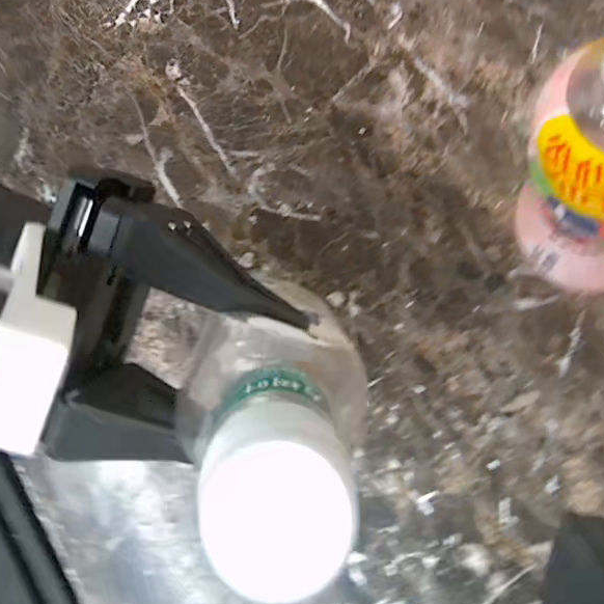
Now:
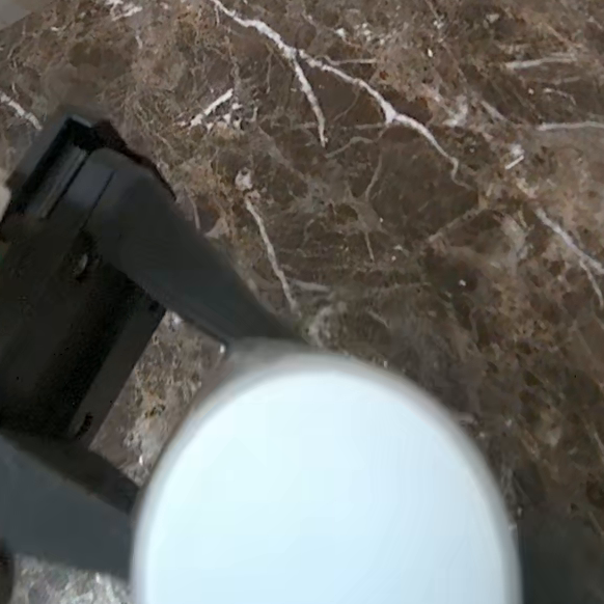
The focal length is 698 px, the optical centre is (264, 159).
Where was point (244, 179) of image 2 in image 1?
[173, 69]
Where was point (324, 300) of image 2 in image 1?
[256, 163]
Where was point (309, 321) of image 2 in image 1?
[247, 181]
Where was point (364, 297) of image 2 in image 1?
[287, 155]
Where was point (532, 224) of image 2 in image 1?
[412, 73]
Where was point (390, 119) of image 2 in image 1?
out of view
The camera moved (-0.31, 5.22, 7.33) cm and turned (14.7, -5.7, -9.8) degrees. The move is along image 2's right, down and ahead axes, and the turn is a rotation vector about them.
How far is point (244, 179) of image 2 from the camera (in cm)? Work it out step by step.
Match in image 1: (173, 69)
Lens distortion: small, but non-square pixels can throw off triangulation
Depth ≈ 44.9 cm
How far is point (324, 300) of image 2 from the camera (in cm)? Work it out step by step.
Match in image 1: (256, 163)
Lens distortion: small, but non-square pixels can throw off triangulation
Depth ≈ 38.2 cm
